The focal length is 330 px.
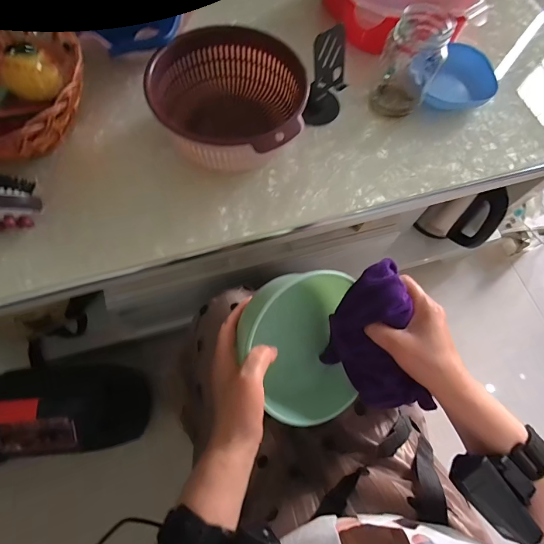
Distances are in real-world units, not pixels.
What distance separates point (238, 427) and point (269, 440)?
0.502ft

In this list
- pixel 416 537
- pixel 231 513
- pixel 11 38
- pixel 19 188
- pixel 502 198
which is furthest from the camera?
pixel 502 198

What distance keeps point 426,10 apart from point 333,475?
0.595 meters

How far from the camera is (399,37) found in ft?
1.431

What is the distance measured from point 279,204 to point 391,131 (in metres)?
0.221

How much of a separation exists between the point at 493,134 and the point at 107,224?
59.6 centimetres

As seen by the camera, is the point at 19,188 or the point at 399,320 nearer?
the point at 399,320

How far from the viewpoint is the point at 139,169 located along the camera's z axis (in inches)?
18.58

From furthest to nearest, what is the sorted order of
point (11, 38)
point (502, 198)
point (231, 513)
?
point (502, 198), point (11, 38), point (231, 513)

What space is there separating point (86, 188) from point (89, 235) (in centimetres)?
7.5

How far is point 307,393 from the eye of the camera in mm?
428

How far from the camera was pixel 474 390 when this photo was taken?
0.314 meters

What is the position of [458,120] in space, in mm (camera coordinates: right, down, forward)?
(301, -243, 535)

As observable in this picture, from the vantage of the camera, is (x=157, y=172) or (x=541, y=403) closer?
(x=157, y=172)

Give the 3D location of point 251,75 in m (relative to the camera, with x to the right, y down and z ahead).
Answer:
(-0.032, -0.303, 0.514)

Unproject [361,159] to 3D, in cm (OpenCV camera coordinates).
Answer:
(13.5, -16.9, 50.0)

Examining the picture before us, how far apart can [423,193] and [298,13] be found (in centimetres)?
44.5

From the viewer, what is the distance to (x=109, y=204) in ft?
1.485

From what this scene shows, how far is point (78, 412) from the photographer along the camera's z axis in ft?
2.362

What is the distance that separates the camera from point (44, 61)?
1.399ft

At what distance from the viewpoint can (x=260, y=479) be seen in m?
0.386

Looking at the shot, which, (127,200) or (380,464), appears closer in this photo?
(380,464)

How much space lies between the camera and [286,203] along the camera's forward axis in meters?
0.464
